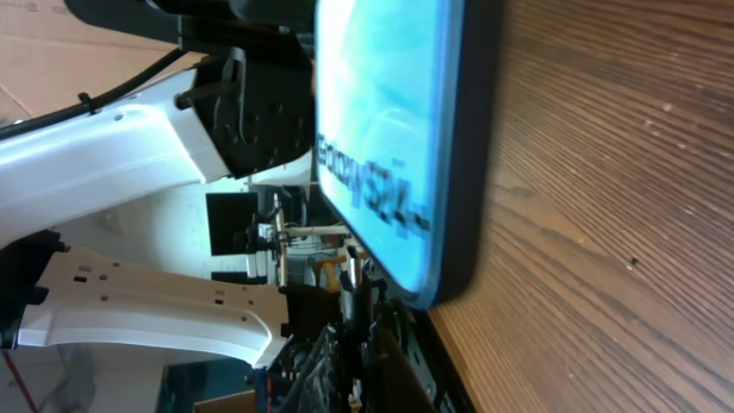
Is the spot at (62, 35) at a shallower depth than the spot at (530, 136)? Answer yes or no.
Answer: No
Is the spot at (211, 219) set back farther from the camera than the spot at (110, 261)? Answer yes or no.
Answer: Yes
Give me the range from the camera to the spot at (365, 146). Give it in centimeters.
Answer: 7.2 centimeters
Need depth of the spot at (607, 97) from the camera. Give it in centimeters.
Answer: 20.7 centimeters
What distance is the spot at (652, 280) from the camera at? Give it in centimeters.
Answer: 18.6 centimeters
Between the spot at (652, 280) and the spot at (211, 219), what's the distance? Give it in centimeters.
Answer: 242.9 centimeters
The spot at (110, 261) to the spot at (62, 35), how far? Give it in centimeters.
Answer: 54.2 centimeters
